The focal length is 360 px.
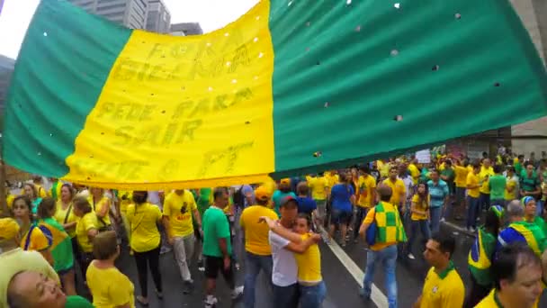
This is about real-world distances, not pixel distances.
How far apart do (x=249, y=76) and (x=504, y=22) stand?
4.26 feet

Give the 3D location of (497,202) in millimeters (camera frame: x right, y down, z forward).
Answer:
(5353, 1148, 8578)

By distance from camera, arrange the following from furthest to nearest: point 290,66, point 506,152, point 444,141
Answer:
point 506,152, point 290,66, point 444,141

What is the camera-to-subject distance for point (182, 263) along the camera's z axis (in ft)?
19.2

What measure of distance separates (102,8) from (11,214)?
32771 mm

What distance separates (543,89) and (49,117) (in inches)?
109

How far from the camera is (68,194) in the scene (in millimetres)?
5602

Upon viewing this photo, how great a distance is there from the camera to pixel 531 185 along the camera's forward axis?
9586mm

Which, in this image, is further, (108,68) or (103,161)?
(108,68)

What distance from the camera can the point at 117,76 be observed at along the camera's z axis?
2.66 m

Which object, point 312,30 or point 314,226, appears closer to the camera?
point 312,30

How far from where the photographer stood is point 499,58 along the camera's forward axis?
134cm

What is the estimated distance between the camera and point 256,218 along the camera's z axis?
4617 mm

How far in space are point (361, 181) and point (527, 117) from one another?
7360 millimetres

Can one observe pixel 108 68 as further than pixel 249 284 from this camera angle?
No

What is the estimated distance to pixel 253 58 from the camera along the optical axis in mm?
2264

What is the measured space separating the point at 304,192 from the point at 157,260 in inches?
107

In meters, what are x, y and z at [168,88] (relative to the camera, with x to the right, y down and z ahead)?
(-0.71, -0.44, 2.43)

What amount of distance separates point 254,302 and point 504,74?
4.25 meters

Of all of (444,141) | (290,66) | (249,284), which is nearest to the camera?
(444,141)

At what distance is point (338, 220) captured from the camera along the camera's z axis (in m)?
8.06

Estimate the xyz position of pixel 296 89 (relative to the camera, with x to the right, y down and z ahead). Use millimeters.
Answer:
(119, -333, 1860)

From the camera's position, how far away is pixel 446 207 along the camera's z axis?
1154cm
